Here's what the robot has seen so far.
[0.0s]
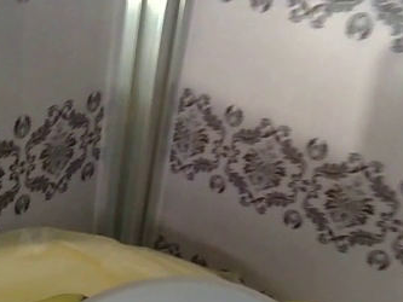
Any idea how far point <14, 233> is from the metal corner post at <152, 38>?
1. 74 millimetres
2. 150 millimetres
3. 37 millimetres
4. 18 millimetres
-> 2.
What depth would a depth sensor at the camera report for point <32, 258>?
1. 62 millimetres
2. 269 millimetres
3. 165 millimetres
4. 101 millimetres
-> 2.
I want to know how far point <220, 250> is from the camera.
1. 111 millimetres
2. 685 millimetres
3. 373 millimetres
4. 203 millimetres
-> 3.
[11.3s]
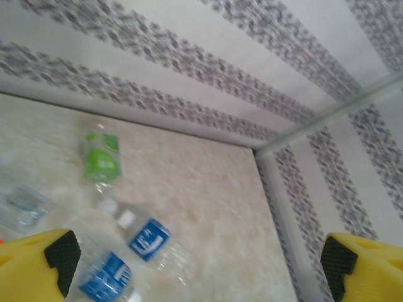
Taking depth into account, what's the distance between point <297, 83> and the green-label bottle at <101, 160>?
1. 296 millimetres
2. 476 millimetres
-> 2.
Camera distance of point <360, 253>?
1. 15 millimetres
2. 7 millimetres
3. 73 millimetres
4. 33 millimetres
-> 3.
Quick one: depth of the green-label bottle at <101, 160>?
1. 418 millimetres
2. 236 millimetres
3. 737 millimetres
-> 1.
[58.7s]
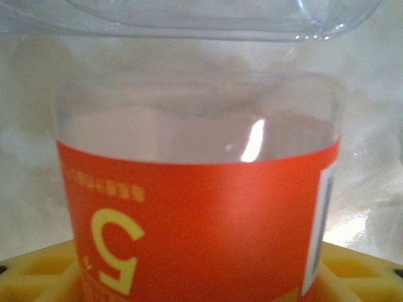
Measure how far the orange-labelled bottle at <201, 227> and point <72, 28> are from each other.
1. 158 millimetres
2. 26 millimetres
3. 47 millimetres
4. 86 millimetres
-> 4.
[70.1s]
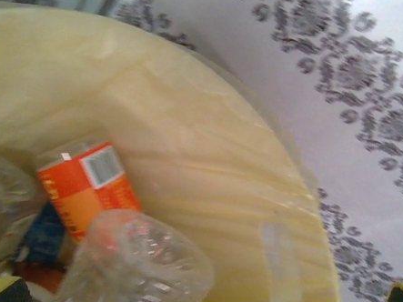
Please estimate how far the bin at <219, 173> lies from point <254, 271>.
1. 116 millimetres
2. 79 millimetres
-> 2.
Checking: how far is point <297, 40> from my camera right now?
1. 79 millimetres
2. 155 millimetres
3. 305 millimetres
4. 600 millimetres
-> 3.
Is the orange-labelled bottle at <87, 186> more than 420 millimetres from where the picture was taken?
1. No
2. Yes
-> 1.
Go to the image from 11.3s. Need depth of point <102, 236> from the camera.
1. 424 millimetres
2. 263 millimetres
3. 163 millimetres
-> 1.
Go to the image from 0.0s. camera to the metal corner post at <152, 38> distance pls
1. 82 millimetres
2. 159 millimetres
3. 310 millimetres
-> 3.
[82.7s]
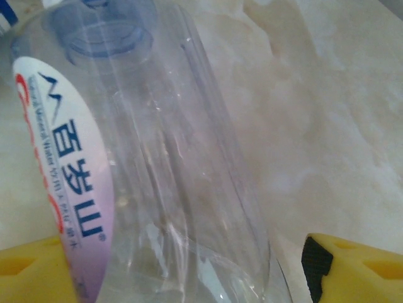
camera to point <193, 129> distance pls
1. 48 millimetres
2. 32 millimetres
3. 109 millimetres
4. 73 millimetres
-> 3.
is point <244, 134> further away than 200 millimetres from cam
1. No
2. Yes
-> 1.
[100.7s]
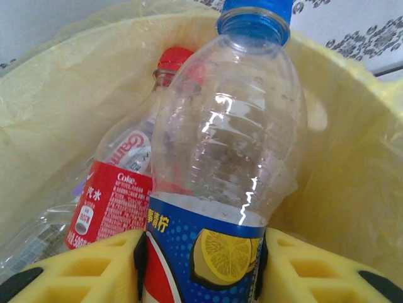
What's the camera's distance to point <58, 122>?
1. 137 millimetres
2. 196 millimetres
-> 2.
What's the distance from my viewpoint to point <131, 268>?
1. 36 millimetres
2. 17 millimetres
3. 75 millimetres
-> 3.
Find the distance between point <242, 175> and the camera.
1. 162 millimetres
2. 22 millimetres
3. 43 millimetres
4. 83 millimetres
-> 4.
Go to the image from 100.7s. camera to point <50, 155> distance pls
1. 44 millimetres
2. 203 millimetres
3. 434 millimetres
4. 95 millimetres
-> 2.
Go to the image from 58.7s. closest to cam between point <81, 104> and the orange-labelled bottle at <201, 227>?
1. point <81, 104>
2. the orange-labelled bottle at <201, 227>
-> 2.
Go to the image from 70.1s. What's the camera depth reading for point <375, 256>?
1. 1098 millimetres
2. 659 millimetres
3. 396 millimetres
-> 3.
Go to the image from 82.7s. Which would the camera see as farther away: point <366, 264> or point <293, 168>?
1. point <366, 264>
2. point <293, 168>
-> 2.
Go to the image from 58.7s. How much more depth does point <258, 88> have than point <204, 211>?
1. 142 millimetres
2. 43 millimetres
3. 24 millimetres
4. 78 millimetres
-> 2.
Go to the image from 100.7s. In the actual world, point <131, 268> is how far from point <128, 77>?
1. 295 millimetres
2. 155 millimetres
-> 2.
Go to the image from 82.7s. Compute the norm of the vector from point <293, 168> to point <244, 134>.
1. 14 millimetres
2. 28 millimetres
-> 2.
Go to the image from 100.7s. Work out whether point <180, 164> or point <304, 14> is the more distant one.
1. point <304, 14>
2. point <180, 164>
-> 1.
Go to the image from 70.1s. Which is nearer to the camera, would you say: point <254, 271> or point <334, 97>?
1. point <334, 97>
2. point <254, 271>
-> 2.
